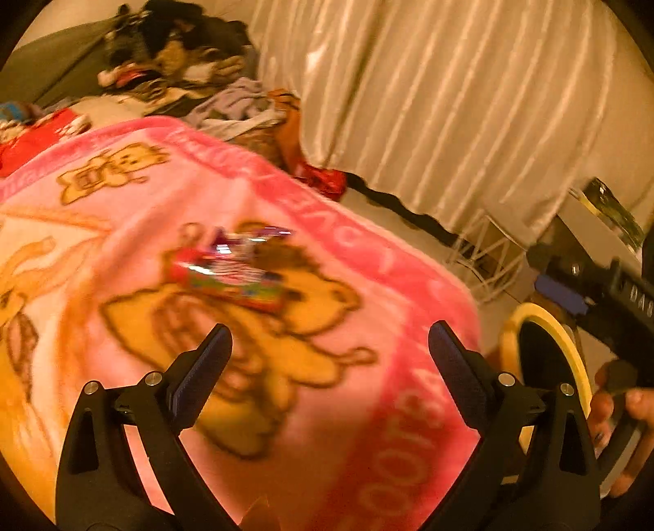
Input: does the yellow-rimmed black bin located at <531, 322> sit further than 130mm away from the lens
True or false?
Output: true
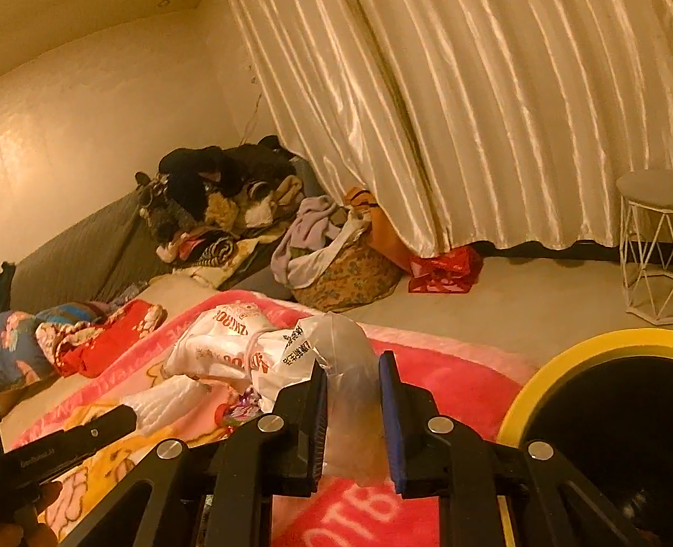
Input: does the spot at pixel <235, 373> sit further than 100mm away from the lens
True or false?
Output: true
